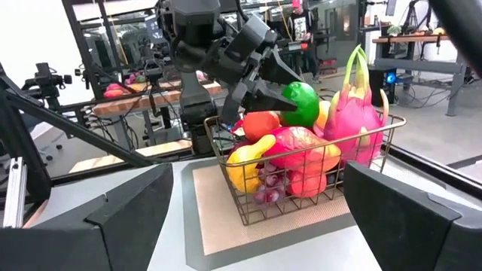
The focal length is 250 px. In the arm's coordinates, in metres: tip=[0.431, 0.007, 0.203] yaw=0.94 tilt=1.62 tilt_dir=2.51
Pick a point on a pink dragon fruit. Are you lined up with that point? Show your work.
Pink dragon fruit: at (354, 120)
Where the gripper would land if lowered straight down: below the image
Error right in the image ≈ 0.146 m
Error up in the image ≈ 0.242 m
Image right, in the arm's axes = (cos(yaw), sin(yaw)) = (cos(0.94), sin(0.94)) = (0.590, 0.808)
Image up, in the arm's axes = (-sin(yaw), cos(yaw)) = (-0.808, 0.590)
Move = error right × image right + error up × image up = 0.146 × (0.590, 0.808) + 0.242 × (-0.808, 0.590) = (-0.109, 0.261) m
Target = tip + move = (0.431, 0.007) + (-0.109, 0.261) = (0.322, 0.268) m
Distance to move = √((-0.109)² + 0.261²) = 0.283 m
Lined up (within 0.02 m)? 0.283 ≥ 0.02, so no
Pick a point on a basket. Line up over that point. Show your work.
Basket: at (254, 211)
Where the gripper would land if lowered straight down: below the image
Error right in the image ≈ -0.012 m
Error up in the image ≈ 0.232 m
Image right, in the arm's axes = (cos(yaw), sin(yaw)) = (cos(0.94), sin(0.94)) = (0.590, 0.808)
Image up, in the arm's axes = (-sin(yaw), cos(yaw)) = (-0.808, 0.590)
Move = error right × image right + error up × image up = -0.012 × (0.590, 0.808) + 0.232 × (-0.808, 0.590) = (-0.195, 0.127) m
Target = tip + move = (0.431, 0.007) + (-0.195, 0.127) = (0.236, 0.134) m
Distance to move = √((-0.195)² + 0.127²) = 0.233 m
Lined up already (within 0.02 m)? 0.233 ≥ 0.02, so no
